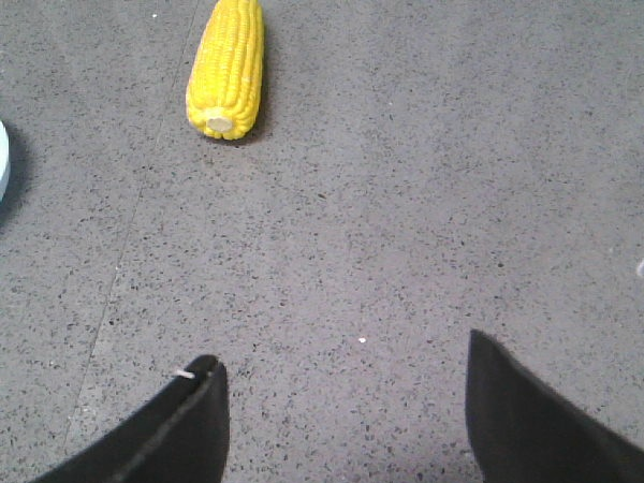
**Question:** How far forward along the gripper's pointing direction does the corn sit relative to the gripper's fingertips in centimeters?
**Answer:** 28.2 centimeters

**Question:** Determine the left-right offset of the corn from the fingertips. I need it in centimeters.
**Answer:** 8.6 centimeters to the left

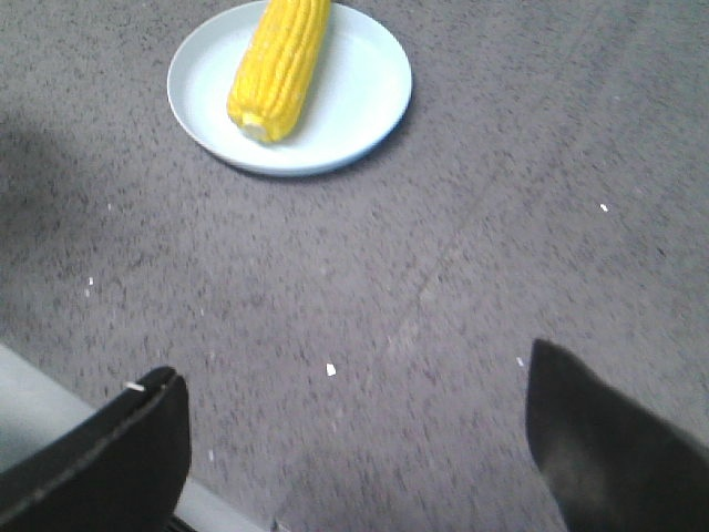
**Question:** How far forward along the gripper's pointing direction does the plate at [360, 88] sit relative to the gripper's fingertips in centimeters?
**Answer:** 35.6 centimeters

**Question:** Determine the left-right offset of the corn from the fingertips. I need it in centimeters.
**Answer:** 5.8 centimeters to the left

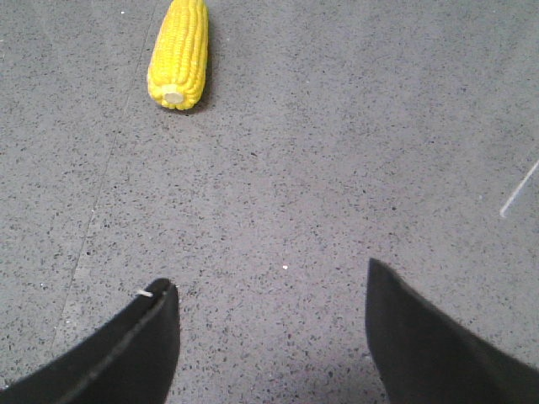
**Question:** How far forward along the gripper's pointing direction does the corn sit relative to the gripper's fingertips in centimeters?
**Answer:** 28.3 centimeters

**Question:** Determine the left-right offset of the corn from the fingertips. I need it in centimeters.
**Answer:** 8.4 centimeters to the left

